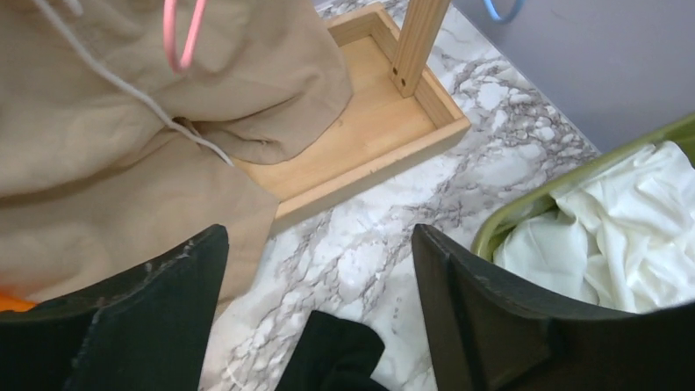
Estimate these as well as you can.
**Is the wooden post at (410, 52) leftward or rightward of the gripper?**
right

